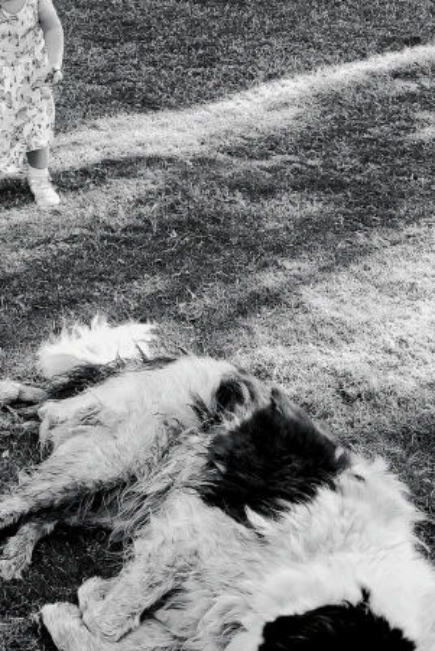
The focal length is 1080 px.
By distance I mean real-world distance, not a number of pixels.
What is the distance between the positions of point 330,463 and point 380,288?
5.11 feet

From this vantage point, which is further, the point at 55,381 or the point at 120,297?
the point at 120,297

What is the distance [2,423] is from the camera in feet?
10.9

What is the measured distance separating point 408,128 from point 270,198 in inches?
48.6

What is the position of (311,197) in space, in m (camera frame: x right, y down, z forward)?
(0.43, -0.59, 4.97)

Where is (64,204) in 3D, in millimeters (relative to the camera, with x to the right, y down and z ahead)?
(-685, -539, 4805)

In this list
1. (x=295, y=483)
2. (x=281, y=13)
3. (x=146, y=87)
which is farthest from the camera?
(x=281, y=13)

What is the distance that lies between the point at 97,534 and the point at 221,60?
436 cm

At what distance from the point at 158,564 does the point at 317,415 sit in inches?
36.1

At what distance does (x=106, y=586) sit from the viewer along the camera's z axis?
8.87 feet

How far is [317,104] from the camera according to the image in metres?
6.03

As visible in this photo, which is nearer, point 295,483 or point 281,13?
point 295,483

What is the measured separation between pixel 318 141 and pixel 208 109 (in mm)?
734

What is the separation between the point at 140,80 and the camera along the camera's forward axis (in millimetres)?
6375

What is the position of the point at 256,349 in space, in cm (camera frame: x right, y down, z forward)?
(13, 8, 373)

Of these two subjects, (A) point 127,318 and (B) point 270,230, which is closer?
(A) point 127,318

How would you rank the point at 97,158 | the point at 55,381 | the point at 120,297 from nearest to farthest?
the point at 55,381 < the point at 120,297 < the point at 97,158

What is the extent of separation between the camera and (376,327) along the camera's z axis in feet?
12.8

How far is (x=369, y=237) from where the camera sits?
181 inches

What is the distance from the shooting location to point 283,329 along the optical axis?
3.86 metres

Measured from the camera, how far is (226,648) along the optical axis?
250cm

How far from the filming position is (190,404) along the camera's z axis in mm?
2973

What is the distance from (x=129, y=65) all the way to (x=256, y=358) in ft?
11.2
